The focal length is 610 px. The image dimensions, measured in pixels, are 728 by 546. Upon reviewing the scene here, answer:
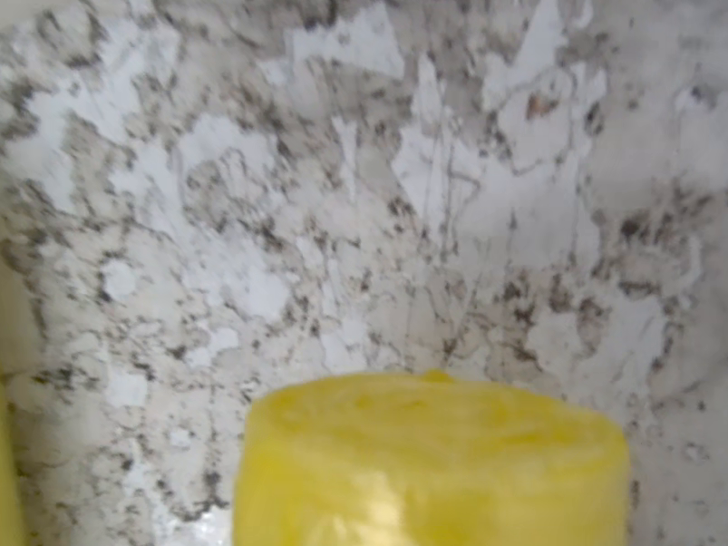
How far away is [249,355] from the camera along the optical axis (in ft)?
0.414

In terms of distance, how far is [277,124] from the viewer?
127mm

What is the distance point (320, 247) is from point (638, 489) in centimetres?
7.5

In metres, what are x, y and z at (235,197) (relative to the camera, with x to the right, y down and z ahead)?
(-0.026, -0.013, 0.128)

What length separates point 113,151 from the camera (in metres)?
0.136

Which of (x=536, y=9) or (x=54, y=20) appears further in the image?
(x=54, y=20)

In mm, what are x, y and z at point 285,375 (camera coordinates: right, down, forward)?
(-16, 20, 124)

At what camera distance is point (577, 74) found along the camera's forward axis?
0.374 feet

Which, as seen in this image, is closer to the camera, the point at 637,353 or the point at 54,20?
the point at 637,353

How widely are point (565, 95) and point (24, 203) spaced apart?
4.51 inches

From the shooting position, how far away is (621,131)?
11.2 centimetres

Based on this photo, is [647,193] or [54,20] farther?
[54,20]

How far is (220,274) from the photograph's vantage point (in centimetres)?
12.8

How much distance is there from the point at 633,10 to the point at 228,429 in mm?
106

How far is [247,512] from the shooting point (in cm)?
6.5

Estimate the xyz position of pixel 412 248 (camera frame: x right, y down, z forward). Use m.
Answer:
(0.010, -0.004, 0.119)

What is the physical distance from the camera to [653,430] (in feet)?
0.351

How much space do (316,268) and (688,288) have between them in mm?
69

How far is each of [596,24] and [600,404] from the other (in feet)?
0.209

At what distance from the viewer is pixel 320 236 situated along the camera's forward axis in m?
0.124
